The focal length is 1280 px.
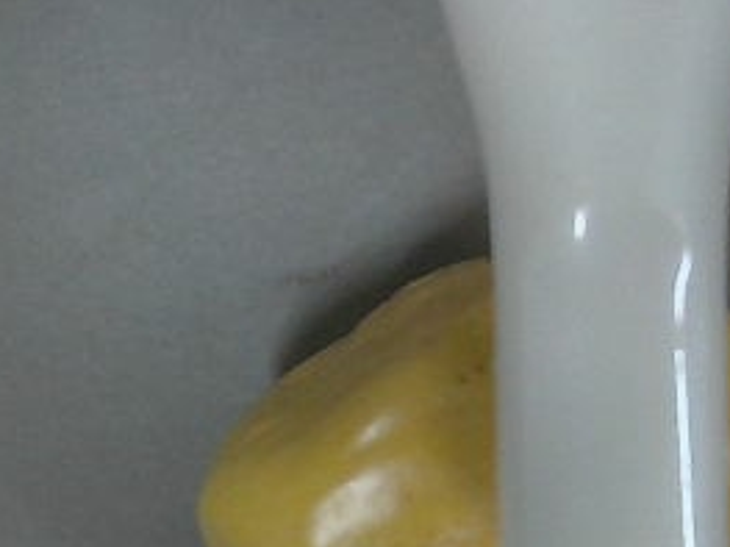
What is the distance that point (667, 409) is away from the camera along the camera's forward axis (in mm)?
119

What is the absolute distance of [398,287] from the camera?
219 mm

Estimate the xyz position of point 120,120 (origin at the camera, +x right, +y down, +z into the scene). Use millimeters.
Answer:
(-38, -24, 213)

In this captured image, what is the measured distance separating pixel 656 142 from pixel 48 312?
0.14 meters

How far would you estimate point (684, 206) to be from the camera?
119 mm

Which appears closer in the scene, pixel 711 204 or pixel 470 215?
pixel 711 204

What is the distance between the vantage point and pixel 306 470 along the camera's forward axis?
18.9 centimetres

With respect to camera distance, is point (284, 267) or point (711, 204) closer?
point (711, 204)

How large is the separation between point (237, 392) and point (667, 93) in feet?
0.42

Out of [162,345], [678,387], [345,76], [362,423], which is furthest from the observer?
[162,345]

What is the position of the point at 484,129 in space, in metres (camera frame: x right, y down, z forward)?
(0.012, -0.014, 0.129)

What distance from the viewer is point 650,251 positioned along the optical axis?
119mm

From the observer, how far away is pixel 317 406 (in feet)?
0.63

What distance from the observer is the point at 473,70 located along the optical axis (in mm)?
129

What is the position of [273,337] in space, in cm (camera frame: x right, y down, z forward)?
(-1.6, 1.1, 22.5)

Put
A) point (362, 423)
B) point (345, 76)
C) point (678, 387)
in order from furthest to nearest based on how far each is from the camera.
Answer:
point (345, 76) → point (362, 423) → point (678, 387)

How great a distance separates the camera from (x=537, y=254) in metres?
0.12

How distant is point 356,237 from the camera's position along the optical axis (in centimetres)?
21.6

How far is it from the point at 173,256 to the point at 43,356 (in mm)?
31

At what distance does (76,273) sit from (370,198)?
52 millimetres

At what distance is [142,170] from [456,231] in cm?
5.2

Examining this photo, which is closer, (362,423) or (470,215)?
(362,423)
